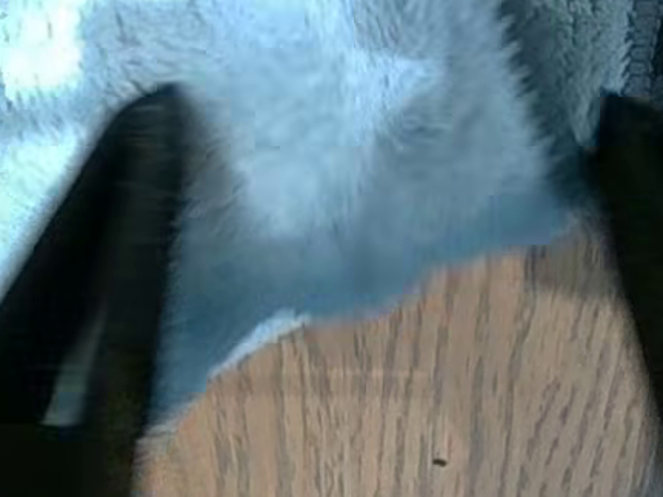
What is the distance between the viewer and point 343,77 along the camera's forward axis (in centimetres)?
12.9

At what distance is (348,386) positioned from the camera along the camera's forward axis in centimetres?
23.2

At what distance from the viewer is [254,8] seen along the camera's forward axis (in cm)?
12.8

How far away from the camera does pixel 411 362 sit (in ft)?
0.734

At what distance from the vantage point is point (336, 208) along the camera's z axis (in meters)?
0.136

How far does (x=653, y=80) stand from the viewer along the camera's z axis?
142 millimetres

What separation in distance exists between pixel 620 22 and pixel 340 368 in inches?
4.81

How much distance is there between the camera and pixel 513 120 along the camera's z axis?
0.418ft

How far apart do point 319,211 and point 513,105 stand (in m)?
0.030

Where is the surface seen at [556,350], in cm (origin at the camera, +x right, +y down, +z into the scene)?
(4.7, 2.1, 21.5)

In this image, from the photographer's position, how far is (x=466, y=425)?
0.233 m

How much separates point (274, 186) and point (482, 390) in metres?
0.105

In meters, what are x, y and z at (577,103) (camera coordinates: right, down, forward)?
(0.031, -0.018, 0.128)

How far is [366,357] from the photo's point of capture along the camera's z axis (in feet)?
0.739

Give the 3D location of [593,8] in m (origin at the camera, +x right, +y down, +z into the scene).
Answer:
(0.032, -0.030, 0.123)
